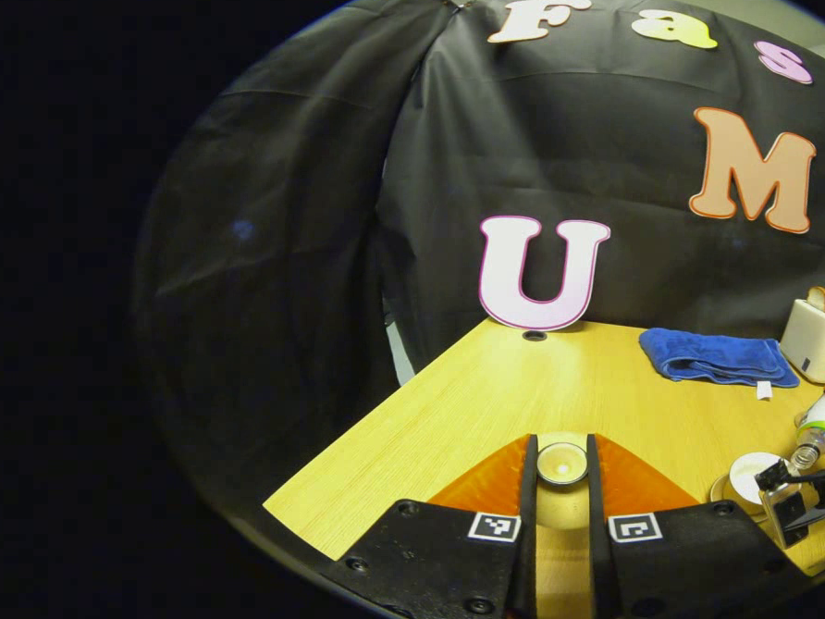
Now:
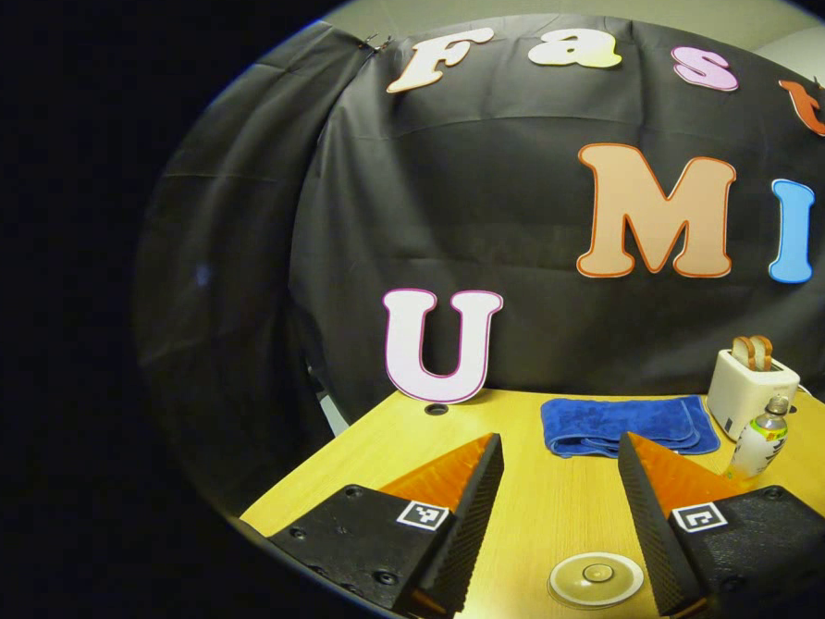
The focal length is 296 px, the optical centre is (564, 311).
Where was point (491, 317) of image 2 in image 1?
[598, 246]
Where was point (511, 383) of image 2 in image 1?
[607, 315]
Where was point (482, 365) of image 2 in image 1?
[586, 291]
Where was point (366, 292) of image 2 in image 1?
[465, 217]
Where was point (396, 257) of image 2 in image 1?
[500, 186]
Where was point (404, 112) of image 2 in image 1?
[510, 59]
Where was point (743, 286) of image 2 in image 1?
[817, 245]
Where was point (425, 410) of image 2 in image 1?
[523, 336]
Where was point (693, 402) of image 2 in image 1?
[771, 343]
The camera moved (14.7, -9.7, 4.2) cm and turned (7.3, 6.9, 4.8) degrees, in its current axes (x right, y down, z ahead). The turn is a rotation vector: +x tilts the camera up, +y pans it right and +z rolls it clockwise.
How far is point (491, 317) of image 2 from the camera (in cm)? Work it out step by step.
Match in image 1: (598, 246)
Lens distortion: too large to triangulate
Depth by eye ≈ 62.8 cm
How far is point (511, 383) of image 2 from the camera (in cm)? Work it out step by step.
Match in image 1: (607, 315)
Lens distortion: too large to triangulate
Depth by eye ≈ 66.9 cm
